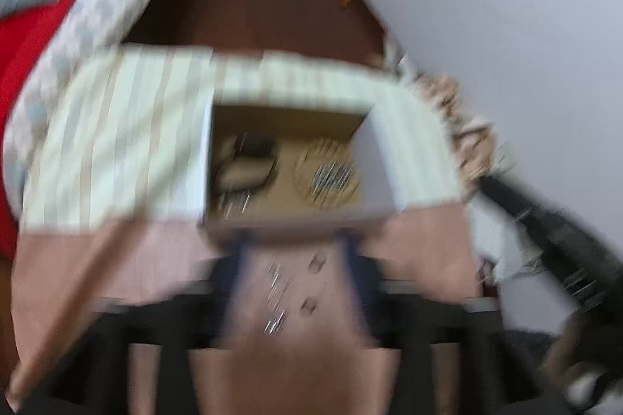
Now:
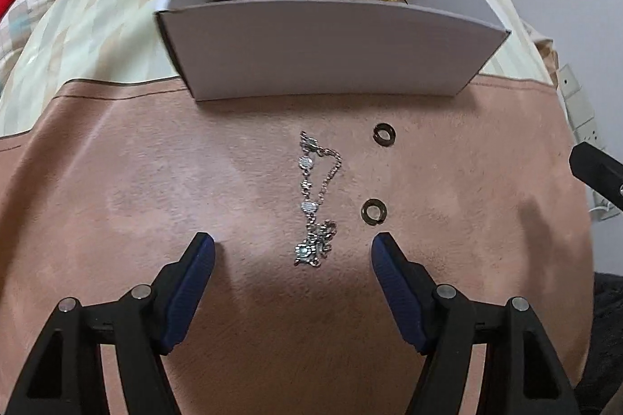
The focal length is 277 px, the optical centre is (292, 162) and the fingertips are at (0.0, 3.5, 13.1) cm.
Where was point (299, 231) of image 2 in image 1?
[266, 317]
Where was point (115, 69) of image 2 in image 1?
[147, 204]
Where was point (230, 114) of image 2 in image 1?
[227, 246]
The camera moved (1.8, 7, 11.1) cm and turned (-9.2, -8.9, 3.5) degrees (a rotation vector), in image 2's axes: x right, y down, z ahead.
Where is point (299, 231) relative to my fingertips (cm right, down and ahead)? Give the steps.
Same point in image 1: (266, 317)
Lens distortion: too large to triangulate
Depth by eye ≈ 13.2 cm
Right of the camera = (x - centre x) × depth / focal length = (299 - 292) × 13.2 / 277 = 0.3 cm
Down from the camera = (y - centre y) × depth / focal length = (231 - 162) × 13.2 / 277 = 3.3 cm
Offset = (right, down, depth) - fingertips = (0.3, 3.3, 13.2) - (0.0, 3.5, 13.1) = (0.3, -0.2, 0.1) cm
Would the fingertips close on that exact spot? yes
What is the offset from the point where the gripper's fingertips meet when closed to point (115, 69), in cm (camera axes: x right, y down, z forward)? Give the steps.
Same point in image 1: (147, 204)
Lens distortion: too large to triangulate
Depth by eye ≈ 15.0 cm
Right of the camera ≈ -11.8 cm
Down from the camera ≈ -6.3 cm
Offset = (right, down, depth) - fingertips = (-11.8, -6.3, 15.0) - (0.0, 3.5, 13.1) = (-11.8, -9.8, 1.9) cm
Would the fingertips close on that exact spot? no
